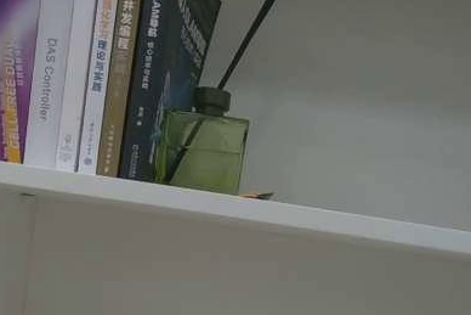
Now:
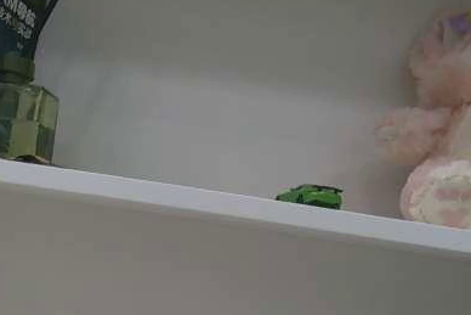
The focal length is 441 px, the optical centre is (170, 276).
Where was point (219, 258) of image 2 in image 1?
[374, 283]
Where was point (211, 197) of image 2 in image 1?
[454, 237]
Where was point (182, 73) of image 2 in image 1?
[344, 101]
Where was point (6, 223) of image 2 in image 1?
[165, 247]
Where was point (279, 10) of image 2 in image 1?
[442, 40]
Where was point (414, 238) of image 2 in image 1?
out of view
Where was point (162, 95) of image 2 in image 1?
[323, 123]
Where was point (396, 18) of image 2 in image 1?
out of view
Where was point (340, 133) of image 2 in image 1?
out of view
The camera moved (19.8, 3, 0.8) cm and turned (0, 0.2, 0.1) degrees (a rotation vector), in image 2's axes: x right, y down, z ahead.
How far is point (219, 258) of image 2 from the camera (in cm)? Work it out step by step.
Match in image 1: (374, 283)
Lens distortion: small
Without the rotation = (374, 283) rotated by (0, -0.2, -0.1) degrees = (372, 283)
Disparity in x = 372 − 219 = 153 px
Pixels from centre = 372 − 170 = 202 px
Depth = (focal length × move right − pixels from centre × move ahead) / disparity = (441 × 19.8 − 202 × 0.8) / 153 = (8731.8 − 161.6) / 153 = 8570.2 / 153 = 56.0 cm
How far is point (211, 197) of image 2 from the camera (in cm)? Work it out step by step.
Match in image 1: (454, 237)
Lens distortion: small
Without the rotation = (454, 237) rotated by (0, -0.2, -0.1) degrees = (452, 237)
Disparity in x = 452 − 211 = 241 px
Pixels from centre = 452 − 170 = 282 px
Depth = (focal length × move right − pixels from centre × move ahead) / disparity = (441 × 19.8 − 282 × 0.8) / 241 = (8731.8 − 225.6) / 241 = 8506.2 / 241 = 35.3 cm
